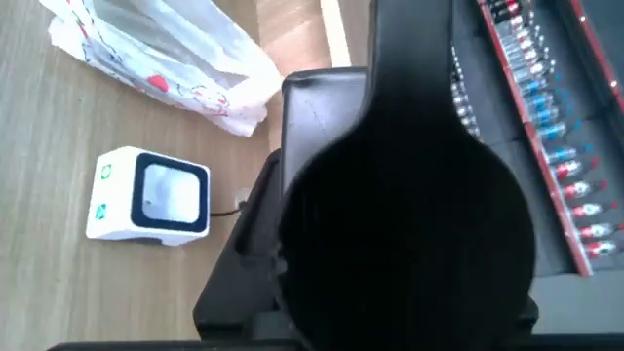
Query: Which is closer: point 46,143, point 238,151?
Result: point 46,143
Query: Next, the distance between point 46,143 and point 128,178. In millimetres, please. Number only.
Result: 88
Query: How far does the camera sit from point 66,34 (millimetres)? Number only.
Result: 352
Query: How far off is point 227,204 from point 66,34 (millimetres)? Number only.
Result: 312
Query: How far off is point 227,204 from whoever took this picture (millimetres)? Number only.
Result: 545
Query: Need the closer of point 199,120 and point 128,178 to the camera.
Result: point 128,178
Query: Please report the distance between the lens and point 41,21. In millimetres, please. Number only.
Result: 349
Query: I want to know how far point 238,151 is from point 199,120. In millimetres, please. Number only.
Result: 99
